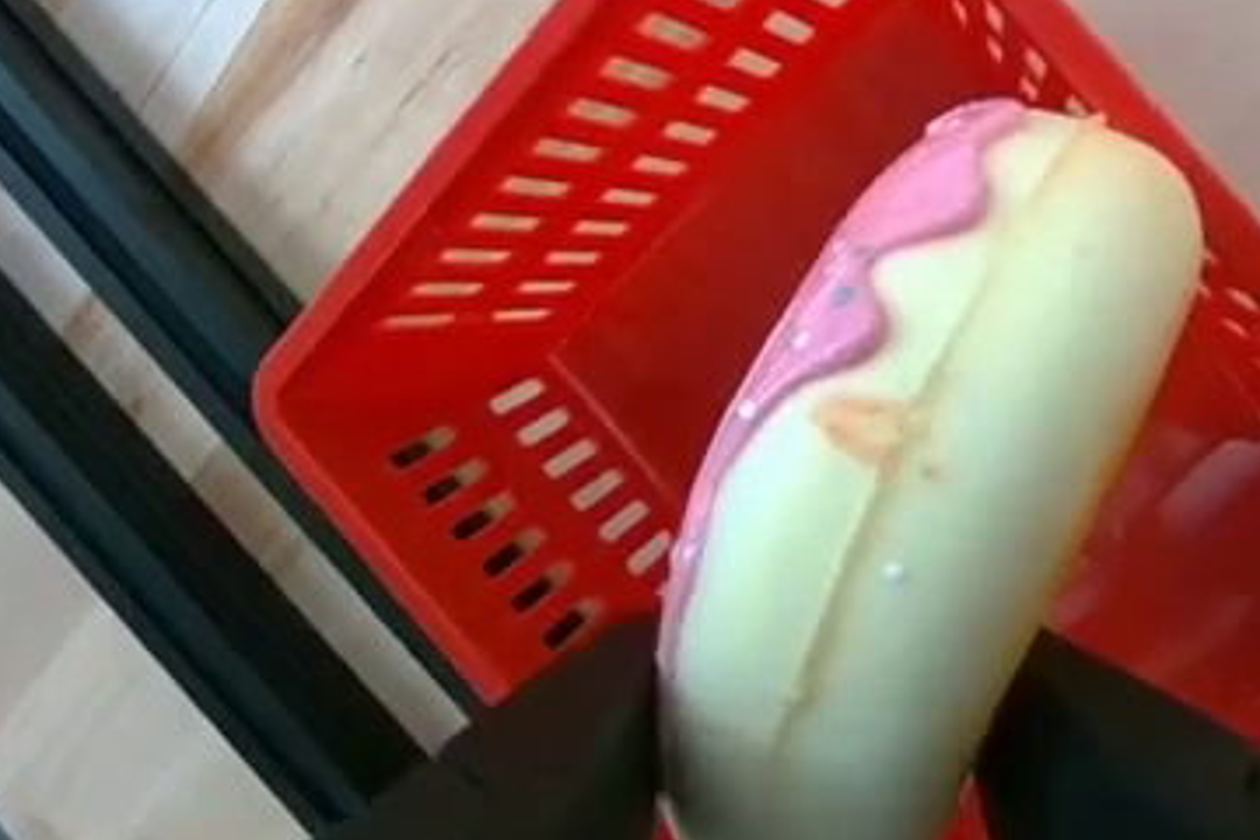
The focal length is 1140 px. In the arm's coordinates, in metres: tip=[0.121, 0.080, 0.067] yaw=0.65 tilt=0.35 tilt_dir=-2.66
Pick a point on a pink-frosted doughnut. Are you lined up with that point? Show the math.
Pink-frosted doughnut: at (936, 477)
Where the gripper would land: (821, 649)
Gap right in the picture: about 0.014 m
Gap up in the picture: about 0.026 m
Picture right, in the arm's axes = (cos(yaw), sin(yaw)) = (cos(0.65), sin(0.65)) = (0.796, 0.605)
Picture up, in the arm's axes = (-sin(yaw), cos(yaw)) = (-0.605, 0.796)
Move = gap right * picture right + gap up * picture up = 0.014 * (0.796, 0.605) + 0.026 * (-0.605, 0.796) = (-0.005, 0.029) m
Target = tip + move = (0.121, 0.080) + (-0.005, 0.029) = (0.116, 0.109) m
Distance to move = sqrt((-0.005)^2 + 0.029^2) = 0.029 m
Lined up (within 0.02 m)? 0.029 >= 0.02, so no
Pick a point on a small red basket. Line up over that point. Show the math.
Small red basket: at (635, 267)
Where the gripper would land: (821, 649)
Gap right in the picture: about -0.054 m
Gap up in the picture: about 0.025 m
Picture right, in the arm's axes = (cos(yaw), sin(yaw)) = (cos(0.65), sin(0.65)) = (0.796, 0.605)
Picture up, in the arm's axes = (-sin(yaw), cos(yaw)) = (-0.605, 0.796)
Move = gap right * picture right + gap up * picture up = -0.054 * (0.796, 0.605) + 0.025 * (-0.605, 0.796) = (-0.058, -0.013) m
Target = tip + move = (0.121, 0.080) + (-0.058, -0.013) = (0.063, 0.067) m
Distance to move = sqrt((-0.058)^2 + (-0.013)^2) = 0.059 m
Already lined up (within 0.02 m)? 0.059 >= 0.02, so no
